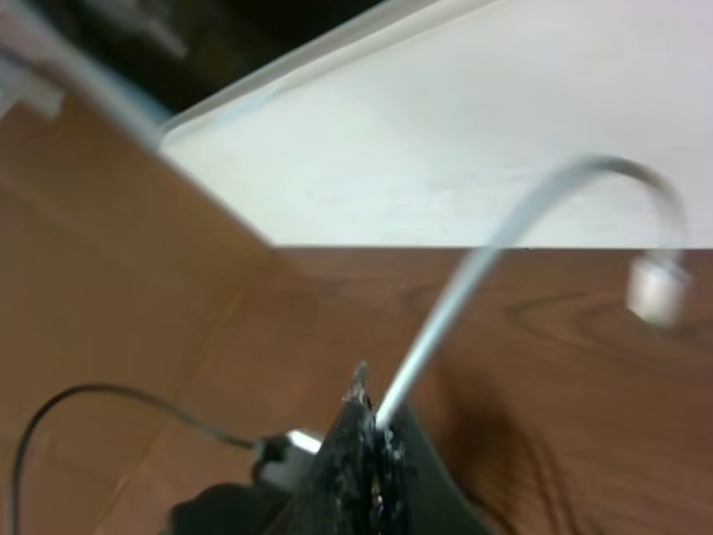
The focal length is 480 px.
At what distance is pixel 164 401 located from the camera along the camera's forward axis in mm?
1070

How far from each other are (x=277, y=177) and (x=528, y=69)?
54.0cm

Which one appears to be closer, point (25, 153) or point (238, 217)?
point (25, 153)

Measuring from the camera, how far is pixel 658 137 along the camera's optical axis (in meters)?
0.430

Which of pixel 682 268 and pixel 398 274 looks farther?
pixel 398 274

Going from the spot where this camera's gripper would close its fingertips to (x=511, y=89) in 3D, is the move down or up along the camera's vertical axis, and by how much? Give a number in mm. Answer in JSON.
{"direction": "up", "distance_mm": 208}

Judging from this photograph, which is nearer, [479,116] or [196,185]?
[479,116]

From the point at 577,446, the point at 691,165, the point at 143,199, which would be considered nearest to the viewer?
the point at 691,165

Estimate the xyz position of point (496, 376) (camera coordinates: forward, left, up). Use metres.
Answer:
(0.599, -0.176, -0.137)

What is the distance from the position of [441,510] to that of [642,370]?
0.525 metres

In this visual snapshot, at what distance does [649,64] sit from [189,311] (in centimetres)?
98.2

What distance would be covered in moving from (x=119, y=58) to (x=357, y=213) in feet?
1.765

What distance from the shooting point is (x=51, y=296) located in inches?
36.51

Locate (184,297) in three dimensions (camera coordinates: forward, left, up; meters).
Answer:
(1.090, 0.384, -0.068)

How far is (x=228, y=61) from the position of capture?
0.741 m

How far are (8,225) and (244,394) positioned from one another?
53.0 centimetres

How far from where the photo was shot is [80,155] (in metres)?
0.953

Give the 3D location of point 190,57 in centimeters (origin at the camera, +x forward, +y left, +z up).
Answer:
(78.0, 26.7, 34.0)

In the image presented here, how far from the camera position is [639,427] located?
46.4 centimetres

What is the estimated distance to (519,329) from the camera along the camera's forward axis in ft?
2.026

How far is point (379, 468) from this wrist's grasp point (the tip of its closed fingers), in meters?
0.025

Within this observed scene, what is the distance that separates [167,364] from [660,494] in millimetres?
944

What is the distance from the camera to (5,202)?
879mm

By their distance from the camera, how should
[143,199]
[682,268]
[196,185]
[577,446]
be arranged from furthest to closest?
1. [196,185]
2. [143,199]
3. [682,268]
4. [577,446]

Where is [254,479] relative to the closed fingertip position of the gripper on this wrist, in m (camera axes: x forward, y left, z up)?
(0.393, 0.104, -0.179)

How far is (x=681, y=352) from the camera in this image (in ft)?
1.567

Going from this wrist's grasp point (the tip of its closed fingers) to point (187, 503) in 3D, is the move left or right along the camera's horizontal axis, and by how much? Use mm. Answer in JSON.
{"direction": "left", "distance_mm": 127}
